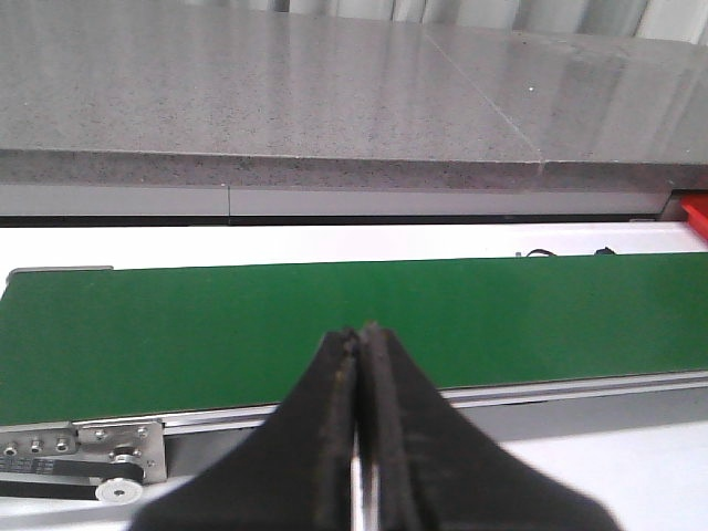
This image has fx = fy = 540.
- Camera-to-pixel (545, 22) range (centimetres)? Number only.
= 129.2
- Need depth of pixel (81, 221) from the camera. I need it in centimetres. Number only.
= 62.0
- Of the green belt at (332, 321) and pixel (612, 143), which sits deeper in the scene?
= pixel (612, 143)
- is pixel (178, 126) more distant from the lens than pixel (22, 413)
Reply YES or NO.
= YES
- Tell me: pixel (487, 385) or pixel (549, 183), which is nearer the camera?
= pixel (487, 385)
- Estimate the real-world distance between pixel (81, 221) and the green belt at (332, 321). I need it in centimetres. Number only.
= 35.7
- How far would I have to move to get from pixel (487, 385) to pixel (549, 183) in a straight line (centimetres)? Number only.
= 36.6
